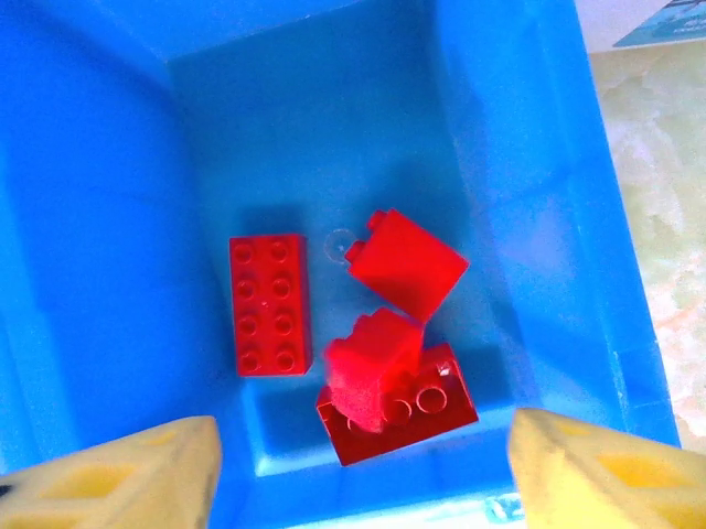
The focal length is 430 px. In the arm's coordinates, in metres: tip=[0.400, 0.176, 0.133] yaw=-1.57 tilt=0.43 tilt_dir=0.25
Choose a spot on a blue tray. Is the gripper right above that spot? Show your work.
Blue tray: pixel (156, 143)
Where the gripper would land: (382, 364)
Gap right in the image ≈ -0.098 m
Gap up in the image ≈ 0.090 m
Image right, in the arm's axes = (cos(yaw), sin(yaw)) = (cos(-1.57), sin(-1.57)) = (0.001, -1.000)
Image up, in the arm's axes = (-sin(yaw), cos(yaw)) = (1.000, 0.001)
Move = gap right * image right + gap up * image up = -0.098 * (0.001, -1.000) + 0.090 * (1.000, 0.001) = (0.090, 0.098) m
Goal = tip + move = (0.400, 0.176) + (0.090, 0.098) = (0.490, 0.274) m
Length of the move = sqrt(0.090^2 + 0.098^2) = 0.133 m
Lined up (within 0.02 m)? 0.133 >= 0.02, so no
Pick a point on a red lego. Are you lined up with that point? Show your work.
Red lego: pixel (268, 263)
Where the gripper would land: (382, 364)
Gap right in the image ≈ -0.052 m
Gap up in the image ≈ 0.037 m
Image right, in the arm's axes = (cos(yaw), sin(yaw)) = (cos(-1.57), sin(-1.57)) = (0.001, -1.000)
Image up, in the arm's axes = (-sin(yaw), cos(yaw)) = (1.000, 0.001)
Move = gap right * image right + gap up * image up = -0.052 * (0.001, -1.000) + 0.037 * (1.000, 0.001) = (0.037, 0.052) m
Goal = tip + move = (0.400, 0.176) + (0.037, 0.052) = (0.437, 0.228) m
Length of the move = sqrt(0.037^2 + 0.052^2) = 0.064 m
Lined up (within 0.02 m)? 0.064 >= 0.02, so no
